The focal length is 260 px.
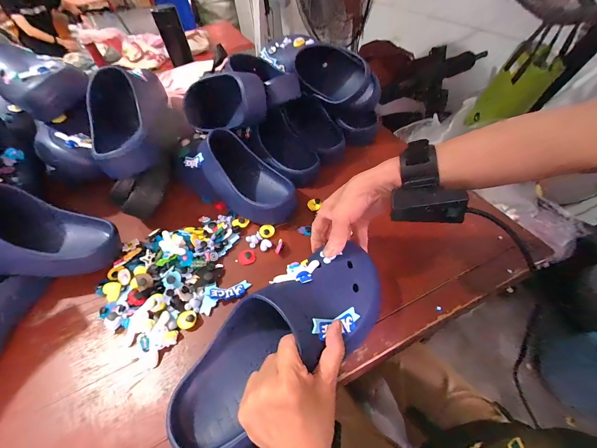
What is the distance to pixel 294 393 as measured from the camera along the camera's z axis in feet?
0.710

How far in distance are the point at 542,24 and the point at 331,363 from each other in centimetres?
91.0

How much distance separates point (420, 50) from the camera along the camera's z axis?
1318mm

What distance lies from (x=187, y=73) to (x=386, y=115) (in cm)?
94.7

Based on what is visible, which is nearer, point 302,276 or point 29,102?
point 302,276

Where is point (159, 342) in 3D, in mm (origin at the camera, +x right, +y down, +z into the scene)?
(-173, 148, 330)

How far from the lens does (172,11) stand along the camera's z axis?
2.157 feet

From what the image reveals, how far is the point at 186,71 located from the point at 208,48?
52.63 inches

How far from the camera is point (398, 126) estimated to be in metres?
1.261

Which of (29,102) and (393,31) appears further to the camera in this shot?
(393,31)

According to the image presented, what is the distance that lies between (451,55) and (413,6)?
34.7cm

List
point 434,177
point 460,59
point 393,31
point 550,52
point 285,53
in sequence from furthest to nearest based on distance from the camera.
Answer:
point 393,31 → point 460,59 → point 550,52 → point 285,53 → point 434,177

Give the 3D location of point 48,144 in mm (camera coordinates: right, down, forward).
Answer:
(-434, -138, 459)

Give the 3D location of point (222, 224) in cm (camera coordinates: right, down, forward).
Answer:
(-12.7, 0.1, 44.5)

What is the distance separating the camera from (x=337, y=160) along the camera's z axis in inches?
20.77

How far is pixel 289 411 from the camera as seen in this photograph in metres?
0.214

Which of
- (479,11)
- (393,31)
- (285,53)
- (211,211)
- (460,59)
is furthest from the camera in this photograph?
(393,31)

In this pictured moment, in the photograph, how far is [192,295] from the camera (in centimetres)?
36.9

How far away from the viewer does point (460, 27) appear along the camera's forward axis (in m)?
1.044

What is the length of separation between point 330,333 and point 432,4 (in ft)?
4.968

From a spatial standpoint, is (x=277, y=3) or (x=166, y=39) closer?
(x=166, y=39)

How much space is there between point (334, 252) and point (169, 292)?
229 mm

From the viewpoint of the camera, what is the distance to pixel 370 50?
124.4 cm
